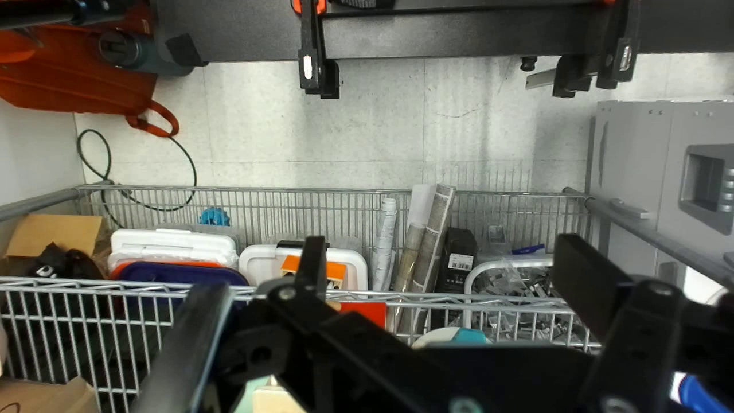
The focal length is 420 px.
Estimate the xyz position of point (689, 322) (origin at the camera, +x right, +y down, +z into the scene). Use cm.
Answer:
(8.4, 3.0, 11.0)

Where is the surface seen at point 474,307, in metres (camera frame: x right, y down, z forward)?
(0.124, 0.116, 0.482)

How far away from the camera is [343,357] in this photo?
85 millimetres

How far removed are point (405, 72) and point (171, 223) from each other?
0.809 metres

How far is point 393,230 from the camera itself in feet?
3.471

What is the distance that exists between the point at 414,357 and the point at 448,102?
43.63 inches

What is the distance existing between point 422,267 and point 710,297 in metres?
0.556

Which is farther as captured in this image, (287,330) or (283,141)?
(283,141)

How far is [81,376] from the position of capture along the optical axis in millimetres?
556

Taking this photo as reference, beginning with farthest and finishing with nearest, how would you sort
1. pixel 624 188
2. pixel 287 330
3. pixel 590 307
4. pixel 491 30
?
pixel 624 188 → pixel 491 30 → pixel 590 307 → pixel 287 330

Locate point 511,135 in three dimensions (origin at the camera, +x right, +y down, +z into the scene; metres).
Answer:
(0.392, -0.192, 1.133)

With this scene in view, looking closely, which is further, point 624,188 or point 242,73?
point 242,73

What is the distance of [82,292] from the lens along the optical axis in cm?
52.6

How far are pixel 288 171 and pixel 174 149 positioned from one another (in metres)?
0.340

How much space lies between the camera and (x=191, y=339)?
93mm

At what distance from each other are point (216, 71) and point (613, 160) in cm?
103.3

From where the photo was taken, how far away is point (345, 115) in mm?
1155

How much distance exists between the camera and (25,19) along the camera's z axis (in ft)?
0.890

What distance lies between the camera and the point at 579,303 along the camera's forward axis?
14.2 centimetres

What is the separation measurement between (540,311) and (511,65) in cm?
80.5

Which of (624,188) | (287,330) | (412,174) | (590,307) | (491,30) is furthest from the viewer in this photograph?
(412,174)

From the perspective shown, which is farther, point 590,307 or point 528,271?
point 528,271

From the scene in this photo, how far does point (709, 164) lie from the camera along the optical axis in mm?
674
